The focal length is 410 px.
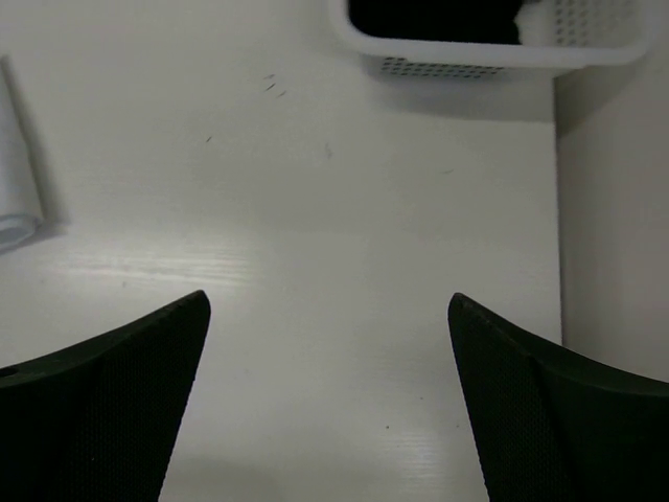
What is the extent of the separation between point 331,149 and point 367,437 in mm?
276

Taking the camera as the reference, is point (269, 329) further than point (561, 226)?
No

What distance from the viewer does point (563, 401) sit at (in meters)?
0.07

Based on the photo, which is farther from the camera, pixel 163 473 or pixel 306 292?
pixel 306 292

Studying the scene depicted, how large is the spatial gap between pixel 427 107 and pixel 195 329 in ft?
1.16

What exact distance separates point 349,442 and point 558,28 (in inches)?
17.66

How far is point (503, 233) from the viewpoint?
40.3 cm

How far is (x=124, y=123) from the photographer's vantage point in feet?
1.31

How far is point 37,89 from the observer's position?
40.1cm

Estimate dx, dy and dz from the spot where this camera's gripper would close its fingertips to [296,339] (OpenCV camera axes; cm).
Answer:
(-3.8, 6.6, 23.4)

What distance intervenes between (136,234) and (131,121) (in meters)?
0.11

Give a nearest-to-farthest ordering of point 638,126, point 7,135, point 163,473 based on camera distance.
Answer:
point 163,473
point 638,126
point 7,135

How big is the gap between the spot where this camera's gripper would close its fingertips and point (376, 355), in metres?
0.25

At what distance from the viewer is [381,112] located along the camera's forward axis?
41.3 cm

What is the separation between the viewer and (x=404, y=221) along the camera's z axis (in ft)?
1.31

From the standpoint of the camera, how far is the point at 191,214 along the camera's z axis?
1.289 feet

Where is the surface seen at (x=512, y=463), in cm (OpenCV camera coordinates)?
(3.8, 4.9, 9.2)

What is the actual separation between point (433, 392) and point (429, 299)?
86mm

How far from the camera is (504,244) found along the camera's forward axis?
0.40 meters

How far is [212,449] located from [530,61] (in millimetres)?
424

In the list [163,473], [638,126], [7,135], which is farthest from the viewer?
[7,135]

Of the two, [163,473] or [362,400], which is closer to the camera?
[163,473]

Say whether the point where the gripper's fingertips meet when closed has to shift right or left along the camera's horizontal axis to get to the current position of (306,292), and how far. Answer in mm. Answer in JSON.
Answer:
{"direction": "left", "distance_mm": 29}

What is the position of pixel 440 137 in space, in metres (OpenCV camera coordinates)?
(0.097, -0.111, 0.413)

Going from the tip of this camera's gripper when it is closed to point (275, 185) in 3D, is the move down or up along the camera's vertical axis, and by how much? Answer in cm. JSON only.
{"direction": "up", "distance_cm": 8.0}

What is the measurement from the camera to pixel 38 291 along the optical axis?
379 millimetres

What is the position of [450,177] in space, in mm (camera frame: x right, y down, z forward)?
(106, -70, 408)
